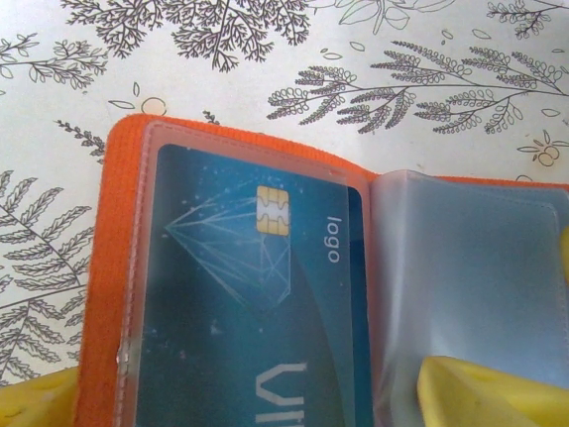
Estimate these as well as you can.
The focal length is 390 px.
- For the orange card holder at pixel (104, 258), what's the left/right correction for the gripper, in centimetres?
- 3.0 centimetres left
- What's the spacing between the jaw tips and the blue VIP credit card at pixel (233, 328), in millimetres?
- About 26 millimetres
